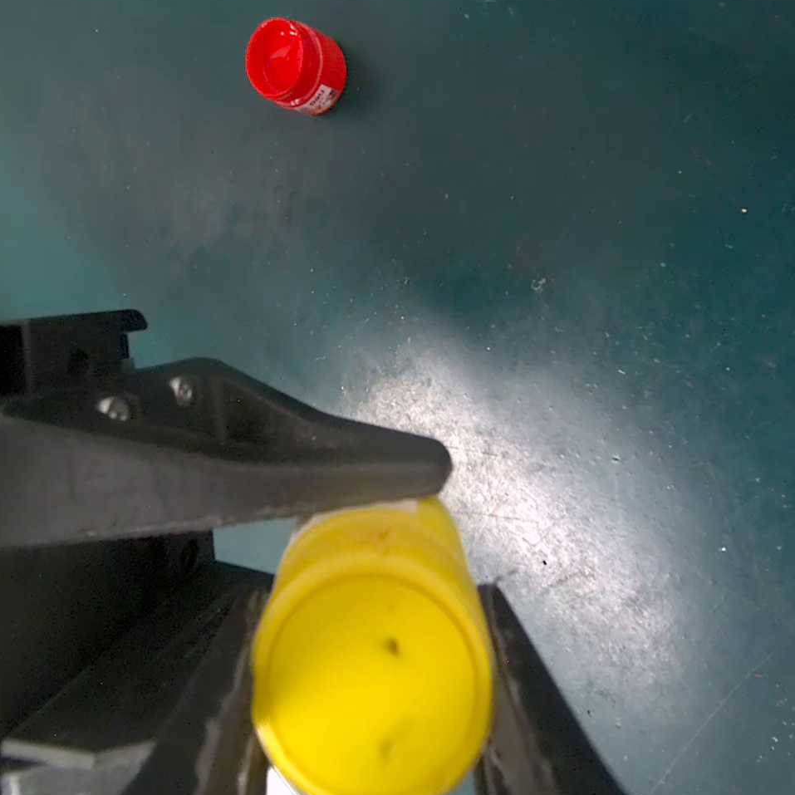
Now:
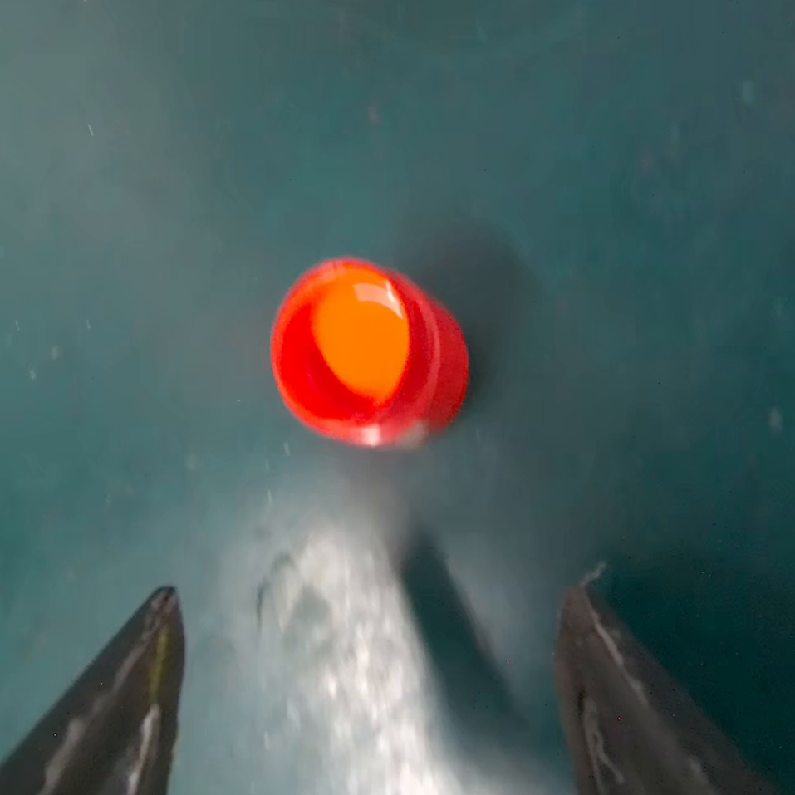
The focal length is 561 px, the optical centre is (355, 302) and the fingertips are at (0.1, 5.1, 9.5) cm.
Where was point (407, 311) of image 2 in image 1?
[303, 36]
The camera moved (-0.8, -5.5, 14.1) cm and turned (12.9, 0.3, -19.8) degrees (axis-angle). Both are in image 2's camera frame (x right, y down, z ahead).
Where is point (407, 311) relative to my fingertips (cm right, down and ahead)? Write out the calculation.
In image 1: (303, 36)
Lens distortion: small, but non-square pixels can throw off triangulation
Depth by eye ≈ 10.4 cm
Right of the camera = (x - centre x) × depth / focal length = (407 - 355) × 10.4 / 561 = 1.0 cm
Down from the camera = (y - centre y) × depth / focal length = (311 - 302) × 10.4 / 561 = 0.2 cm
From the fingertips = (right, down, depth) - fingertips = (1.0, 0.2, 10.4) - (0.1, 5.1, 9.5) = (0.9, -4.9, 0.9) cm
Is that point where the fingertips would close? no
